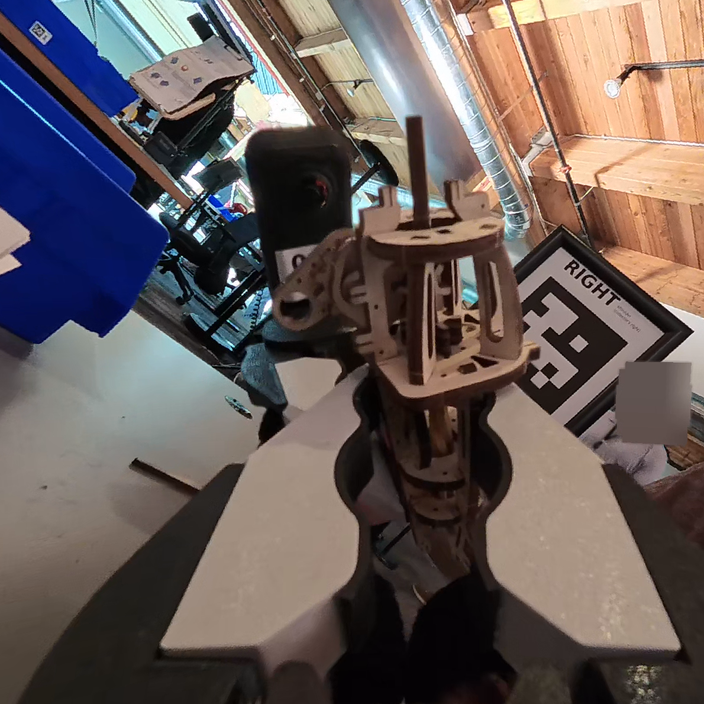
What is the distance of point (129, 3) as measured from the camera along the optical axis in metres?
5.581

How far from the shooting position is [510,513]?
77 millimetres

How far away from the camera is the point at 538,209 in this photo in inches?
184.38

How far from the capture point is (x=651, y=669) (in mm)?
50

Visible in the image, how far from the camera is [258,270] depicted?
452.2cm

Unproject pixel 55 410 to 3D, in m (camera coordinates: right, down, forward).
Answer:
(-0.146, 0.034, 0.268)

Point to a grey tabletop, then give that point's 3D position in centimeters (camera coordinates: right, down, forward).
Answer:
(10, 494), at (-12.4, 5.6, 19.4)

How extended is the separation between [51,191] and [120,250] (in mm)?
38

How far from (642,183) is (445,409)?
4020 millimetres

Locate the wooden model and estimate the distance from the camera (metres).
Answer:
[428, 316], 0.104 metres

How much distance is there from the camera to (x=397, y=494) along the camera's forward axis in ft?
0.431

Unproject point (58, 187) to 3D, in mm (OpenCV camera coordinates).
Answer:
(-141, -77, 278)

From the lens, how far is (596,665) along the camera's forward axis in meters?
0.052

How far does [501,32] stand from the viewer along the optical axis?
13.082 ft

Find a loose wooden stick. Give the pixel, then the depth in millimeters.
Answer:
(164,473), 283 millimeters

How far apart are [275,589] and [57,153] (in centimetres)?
27.1

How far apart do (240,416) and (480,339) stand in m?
0.423
